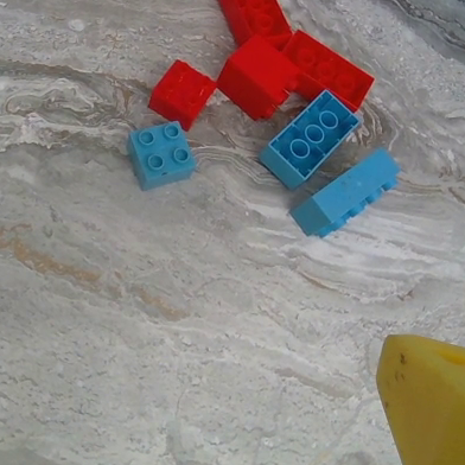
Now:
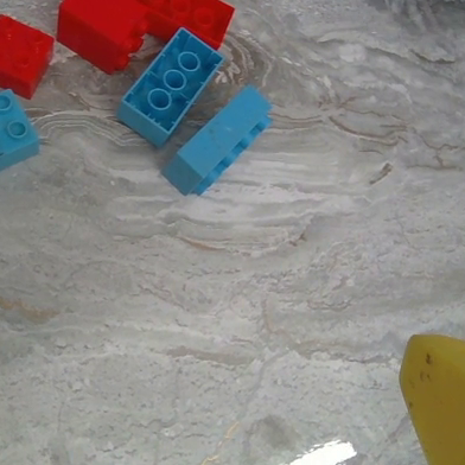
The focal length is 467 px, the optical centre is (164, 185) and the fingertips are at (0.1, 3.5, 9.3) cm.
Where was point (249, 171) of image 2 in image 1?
[367, 225]
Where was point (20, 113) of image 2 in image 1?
[184, 142]
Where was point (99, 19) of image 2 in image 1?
[259, 74]
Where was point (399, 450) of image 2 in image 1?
out of view
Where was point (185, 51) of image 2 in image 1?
[326, 110]
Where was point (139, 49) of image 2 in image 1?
[283, 102]
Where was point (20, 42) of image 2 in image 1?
[190, 84]
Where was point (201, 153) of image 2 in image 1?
[332, 201]
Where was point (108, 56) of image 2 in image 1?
[259, 105]
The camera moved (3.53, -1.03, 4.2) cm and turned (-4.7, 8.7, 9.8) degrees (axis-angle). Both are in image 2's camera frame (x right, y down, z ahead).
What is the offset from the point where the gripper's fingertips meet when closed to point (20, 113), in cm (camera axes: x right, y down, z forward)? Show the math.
Match in image 1: (184, 142)
Lens distortion: small
Corrected for the turn = (184, 142) rotated by (4.7, -8.7, -9.8) degrees = (102, 106)
Parallax in x = 102 − 20 = 82 px
Pixels from centre = 102 − 164 = -62 px
Depth = (focal length × move right − pixels from centre × move ahead) / parallax = (467 × 3.53 − (-62) × 4.2) / 82 = (1648.51 − (-260.4)) / 82 = 1908.91 / 82 = 23.3 cm
Right of the camera = (x − centre x) × depth / focal length = (20 − 164) × 23.3 / 467 = -7.2 cm
Down from the camera = (y − centre y) × depth / focal length = (113 − 185) × 23.3 / 467 = -3.6 cm
From the fingertips = (right, down, depth) − fingertips = (-7.2, -3.6, 23.3) − (0.1, 3.5, 9.3) = (-7.3, -7.1, 14.0) cm
Between the fingers? no
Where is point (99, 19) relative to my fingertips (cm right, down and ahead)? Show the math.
Match in image 1: (259, 74)
Lens distortion: small
Corrected for the turn = (259, 74) rotated by (4.7, -8.7, -9.8) degrees = (165, 26)
Parallax in x = 165 − 99 = 66 px
Pixels from centre = 165 − 164 = 1 px
Depth = (focal length × move right − pixels from centre × move ahead) / parallax = (467 × 3.53 − 1 × 4.2) / 66 = (1648.51 − 4.2) / 66 = 1644.31 / 66 = 24.9 cm
Right of the camera = (x − centre x) × depth / focal length = (99 − 164) × 24.9 / 467 = -3.5 cm
Down from the camera = (y − centre y) × depth / focal length = (19 − 185) × 24.9 / 467 = -8.9 cm
From the fingertips = (right, down, depth) − fingertips = (-3.5, -8.9, 24.9) − (0.1, 3.5, 9.3) = (-3.6, -12.4, 15.6) cm
Between the fingers? no
